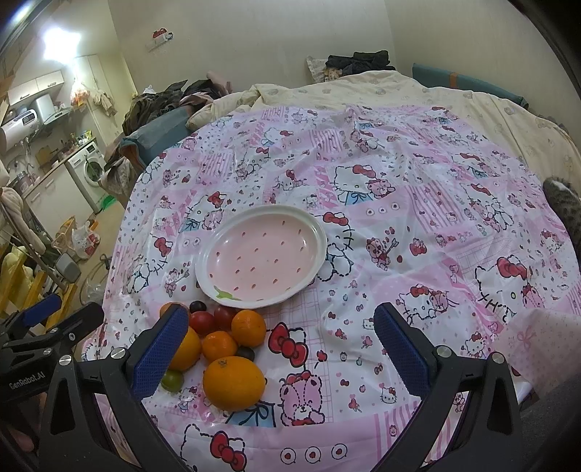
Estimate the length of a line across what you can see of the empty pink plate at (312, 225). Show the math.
Physical size ~ 19.6 cm
Edge pixels: (205, 294), (317, 221)
Size in pixels = sqrt((317 - 205)**2 + (294 - 221)**2) = 134 px
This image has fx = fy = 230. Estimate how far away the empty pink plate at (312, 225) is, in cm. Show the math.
Depth = focal length * physical size / size in pixels = 230 * 19.6 / 134 = 33.6 cm
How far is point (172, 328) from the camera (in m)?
0.09
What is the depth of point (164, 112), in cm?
74.5
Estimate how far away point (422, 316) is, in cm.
20.5
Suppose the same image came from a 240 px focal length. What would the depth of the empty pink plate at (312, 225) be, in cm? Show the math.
Depth = focal length * physical size / size in pixels = 240 * 19.6 / 134 = 35.1 cm
